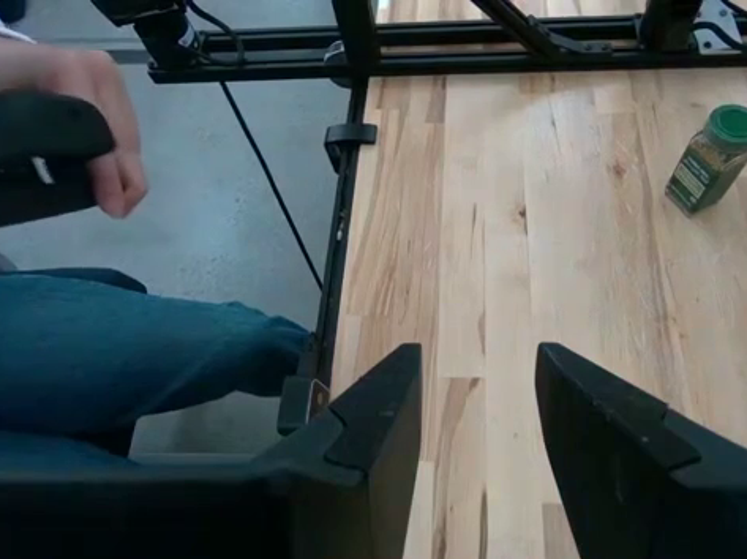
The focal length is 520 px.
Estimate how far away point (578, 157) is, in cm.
56.3
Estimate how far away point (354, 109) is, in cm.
61.8
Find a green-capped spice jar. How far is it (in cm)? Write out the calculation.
Location: (719, 149)
Endpoints: (690, 140), (738, 174)
Apparent size = √((738 - 690)² + (174 - 140)²) = 59 px
Physical size ≈ 5.2 cm
Distance from the camera = focal length × physical size / apparent size = 520 × 5.2 / 59 = 45.8 cm
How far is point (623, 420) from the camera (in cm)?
7.2
